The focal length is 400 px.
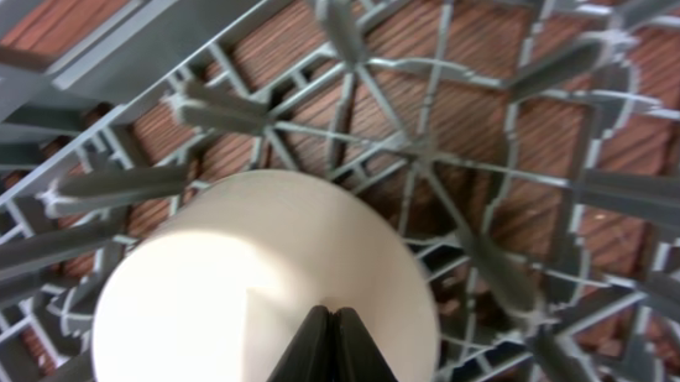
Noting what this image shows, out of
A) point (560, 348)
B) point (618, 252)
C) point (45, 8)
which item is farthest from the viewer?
point (45, 8)

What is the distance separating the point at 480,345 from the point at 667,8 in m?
0.145

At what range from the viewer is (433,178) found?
182mm

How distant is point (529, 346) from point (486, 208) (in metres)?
0.065

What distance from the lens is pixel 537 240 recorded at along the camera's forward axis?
0.196 m

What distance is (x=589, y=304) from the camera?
7.21 inches

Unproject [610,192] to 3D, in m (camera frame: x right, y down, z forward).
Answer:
(0.098, 0.000, 0.146)

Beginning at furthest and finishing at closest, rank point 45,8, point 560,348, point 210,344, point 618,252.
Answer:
1. point 45,8
2. point 618,252
3. point 560,348
4. point 210,344

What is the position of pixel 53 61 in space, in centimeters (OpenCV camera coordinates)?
(-11.2, -5.1, 15.2)

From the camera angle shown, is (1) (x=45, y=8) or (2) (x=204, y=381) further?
(1) (x=45, y=8)

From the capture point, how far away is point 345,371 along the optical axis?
0.214 ft

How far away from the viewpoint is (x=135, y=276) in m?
0.118

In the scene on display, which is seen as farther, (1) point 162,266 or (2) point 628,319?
(2) point 628,319

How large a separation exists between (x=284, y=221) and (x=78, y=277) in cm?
18.2

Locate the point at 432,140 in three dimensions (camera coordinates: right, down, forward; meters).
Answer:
(0.042, -0.023, 0.184)

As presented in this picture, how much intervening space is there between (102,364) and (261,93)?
12.4cm

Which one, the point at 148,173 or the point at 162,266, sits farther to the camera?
the point at 148,173

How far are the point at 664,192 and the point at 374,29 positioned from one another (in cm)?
13.7

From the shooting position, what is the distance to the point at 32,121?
0.573ft

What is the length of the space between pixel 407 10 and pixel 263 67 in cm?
7.7

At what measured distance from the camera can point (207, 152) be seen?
0.213 m

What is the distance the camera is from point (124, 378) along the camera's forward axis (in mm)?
121

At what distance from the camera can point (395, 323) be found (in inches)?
4.67
